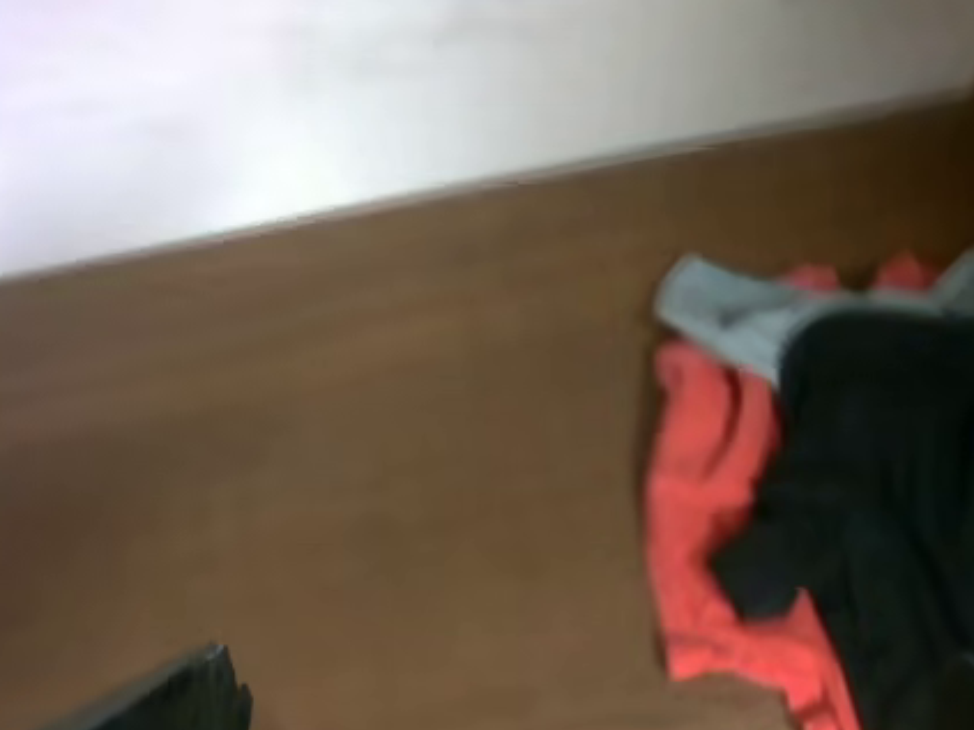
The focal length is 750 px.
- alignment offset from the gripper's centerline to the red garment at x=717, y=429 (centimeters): right: 8.0; down: 13.2
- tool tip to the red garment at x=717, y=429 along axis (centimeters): 34.8
